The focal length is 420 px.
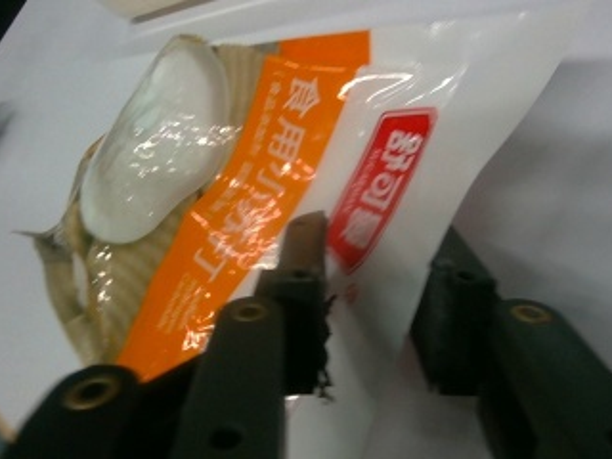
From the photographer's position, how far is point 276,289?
0.076m

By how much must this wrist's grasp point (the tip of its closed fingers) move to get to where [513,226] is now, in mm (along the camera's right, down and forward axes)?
(50, -7, 13)

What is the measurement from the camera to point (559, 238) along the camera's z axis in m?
0.116

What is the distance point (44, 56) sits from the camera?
420 mm

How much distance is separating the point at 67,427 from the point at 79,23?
0.453 metres

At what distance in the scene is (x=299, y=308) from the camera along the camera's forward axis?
76 millimetres

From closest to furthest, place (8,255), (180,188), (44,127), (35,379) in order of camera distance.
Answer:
(180,188) < (35,379) < (8,255) < (44,127)

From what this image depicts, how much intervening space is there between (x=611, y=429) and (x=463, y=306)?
2.9 cm

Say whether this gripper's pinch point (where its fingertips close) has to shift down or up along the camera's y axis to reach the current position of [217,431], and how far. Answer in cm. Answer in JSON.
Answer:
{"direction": "down", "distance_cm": 1.7}

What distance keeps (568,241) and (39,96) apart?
43.3 centimetres

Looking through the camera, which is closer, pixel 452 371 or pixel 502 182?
pixel 452 371

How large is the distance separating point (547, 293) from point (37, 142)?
37.7 centimetres

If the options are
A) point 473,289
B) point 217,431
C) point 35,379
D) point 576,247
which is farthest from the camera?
point 35,379

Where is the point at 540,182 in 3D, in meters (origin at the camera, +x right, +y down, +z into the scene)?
(0.073, -0.015, 0.125)

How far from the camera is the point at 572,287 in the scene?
0.361ft

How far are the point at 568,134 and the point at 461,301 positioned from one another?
0.087 meters

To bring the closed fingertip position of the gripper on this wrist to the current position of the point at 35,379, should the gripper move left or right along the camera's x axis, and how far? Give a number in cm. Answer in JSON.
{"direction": "left", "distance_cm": 15.5}

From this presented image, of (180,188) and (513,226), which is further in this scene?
(180,188)

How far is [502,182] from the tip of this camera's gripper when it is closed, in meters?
0.058

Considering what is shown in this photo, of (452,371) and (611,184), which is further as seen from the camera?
(611,184)

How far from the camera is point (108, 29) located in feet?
1.164

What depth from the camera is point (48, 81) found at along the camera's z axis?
386mm

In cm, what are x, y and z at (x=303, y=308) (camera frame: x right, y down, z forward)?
(0.0, 1.4, 7.5)

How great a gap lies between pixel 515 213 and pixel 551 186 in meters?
0.013

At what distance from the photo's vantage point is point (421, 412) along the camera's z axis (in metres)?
0.120

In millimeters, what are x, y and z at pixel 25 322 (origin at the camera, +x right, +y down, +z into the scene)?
(-163, 54, 249)

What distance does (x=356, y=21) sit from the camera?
193 millimetres
